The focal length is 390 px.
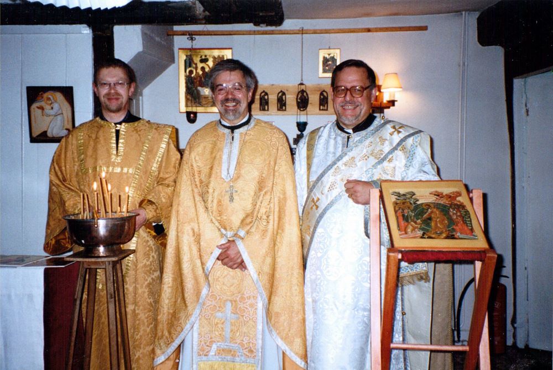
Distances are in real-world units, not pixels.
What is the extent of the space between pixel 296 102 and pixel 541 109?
2628 millimetres

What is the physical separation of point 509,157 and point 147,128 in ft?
13.0

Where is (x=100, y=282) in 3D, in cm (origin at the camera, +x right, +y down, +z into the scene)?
(-118, 65, 260)

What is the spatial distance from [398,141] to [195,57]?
10.5 feet

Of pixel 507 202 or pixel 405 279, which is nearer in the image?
pixel 405 279

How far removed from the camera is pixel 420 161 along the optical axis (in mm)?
2395

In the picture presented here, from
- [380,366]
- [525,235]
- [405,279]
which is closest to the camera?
[380,366]

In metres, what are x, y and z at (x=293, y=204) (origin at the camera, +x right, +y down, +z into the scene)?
(0.11, 0.12, 2.41)

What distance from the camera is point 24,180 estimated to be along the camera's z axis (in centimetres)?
412

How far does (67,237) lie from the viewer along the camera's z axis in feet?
8.79

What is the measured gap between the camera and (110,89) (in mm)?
2646

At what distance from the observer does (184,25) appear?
14.9 feet

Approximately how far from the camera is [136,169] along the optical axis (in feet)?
8.77

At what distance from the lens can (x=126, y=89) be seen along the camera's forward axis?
8.86ft

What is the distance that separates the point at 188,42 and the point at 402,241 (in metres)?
4.10

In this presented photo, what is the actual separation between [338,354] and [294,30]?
12.3 feet

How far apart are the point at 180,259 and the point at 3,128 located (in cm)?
303

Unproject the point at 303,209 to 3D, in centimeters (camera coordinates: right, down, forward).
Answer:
(18, 16, 256)

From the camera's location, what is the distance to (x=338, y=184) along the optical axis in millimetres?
2410

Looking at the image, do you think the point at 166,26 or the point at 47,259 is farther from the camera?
the point at 166,26

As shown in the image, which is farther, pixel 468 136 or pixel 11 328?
pixel 468 136

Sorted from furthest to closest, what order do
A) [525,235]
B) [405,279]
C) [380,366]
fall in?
[525,235] > [405,279] > [380,366]

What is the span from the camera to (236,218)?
2.42 m
